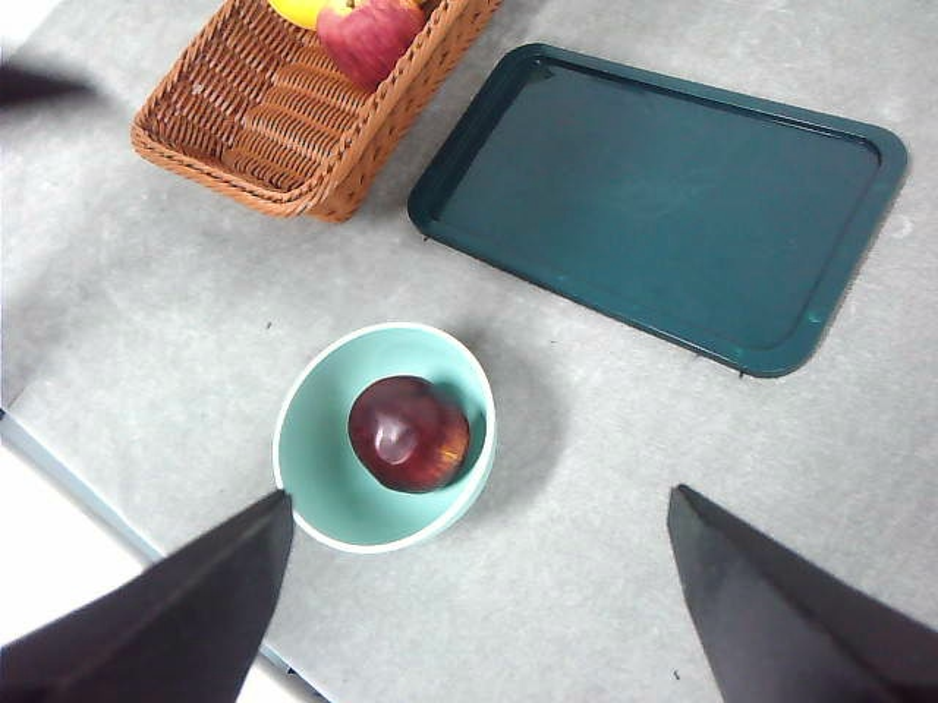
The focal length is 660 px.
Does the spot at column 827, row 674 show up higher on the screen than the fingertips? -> No.
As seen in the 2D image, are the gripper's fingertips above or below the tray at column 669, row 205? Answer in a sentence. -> The gripper's fingertips appear below the tray at column 669, row 205 in the 2D image.
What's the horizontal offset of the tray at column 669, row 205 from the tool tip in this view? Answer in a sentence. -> Measured left/right from the fingertips, the tray at column 669, row 205 sits 113 mm right.
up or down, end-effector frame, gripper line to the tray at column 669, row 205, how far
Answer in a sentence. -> In the gripper's frame, the tray at column 669, row 205 sits relative to its pointing line, up or down, at 9 mm up.
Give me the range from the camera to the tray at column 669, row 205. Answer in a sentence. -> The tray at column 669, row 205 is at a depth of 397 mm.
